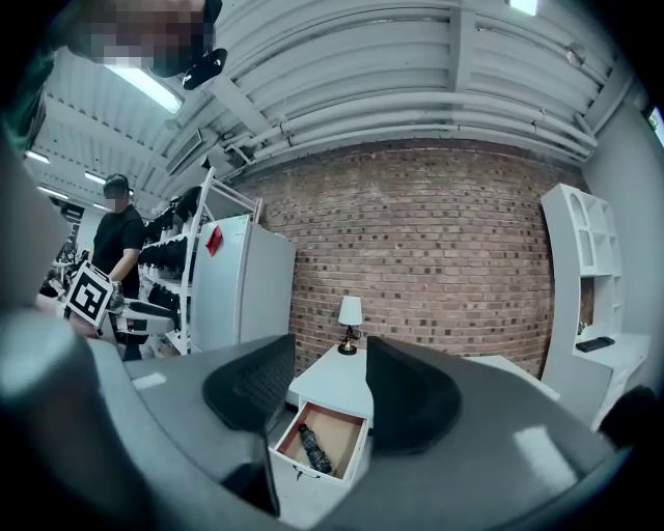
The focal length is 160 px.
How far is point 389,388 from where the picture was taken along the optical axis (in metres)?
0.064

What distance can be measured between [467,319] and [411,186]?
1028mm

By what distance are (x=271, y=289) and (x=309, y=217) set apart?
2.301 ft

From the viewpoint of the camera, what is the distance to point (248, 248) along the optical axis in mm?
791

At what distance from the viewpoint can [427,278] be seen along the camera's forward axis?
93.3 centimetres

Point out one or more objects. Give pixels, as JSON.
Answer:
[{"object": "drawer", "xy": [347, 419]}, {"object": "umbrella", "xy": [311, 448]}]

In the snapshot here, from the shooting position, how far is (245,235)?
29.78 inches

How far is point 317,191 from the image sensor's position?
135.2 centimetres

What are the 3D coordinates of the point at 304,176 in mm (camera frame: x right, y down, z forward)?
(-239, -819, 1442)

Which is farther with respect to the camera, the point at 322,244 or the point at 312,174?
the point at 312,174

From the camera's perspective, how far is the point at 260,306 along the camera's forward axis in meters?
0.885

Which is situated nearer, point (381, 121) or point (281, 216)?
point (381, 121)

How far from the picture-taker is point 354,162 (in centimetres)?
126.9

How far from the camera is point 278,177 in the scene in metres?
1.582

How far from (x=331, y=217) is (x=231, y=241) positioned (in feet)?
2.533

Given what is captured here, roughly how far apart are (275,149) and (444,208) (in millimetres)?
1600

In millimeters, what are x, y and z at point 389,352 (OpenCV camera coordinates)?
(31, 48, 71)

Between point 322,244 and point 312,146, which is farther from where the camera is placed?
point 312,146
